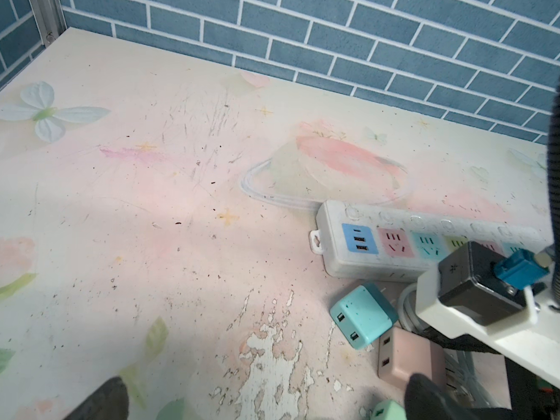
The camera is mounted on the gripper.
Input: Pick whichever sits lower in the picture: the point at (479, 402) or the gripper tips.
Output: the point at (479, 402)
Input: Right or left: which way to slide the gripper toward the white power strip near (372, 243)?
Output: right
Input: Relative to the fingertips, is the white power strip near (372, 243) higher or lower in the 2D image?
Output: higher
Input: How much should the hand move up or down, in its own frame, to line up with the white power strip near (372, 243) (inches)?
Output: down by 2.7 in
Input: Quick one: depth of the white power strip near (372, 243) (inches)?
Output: approx. 11.7 in
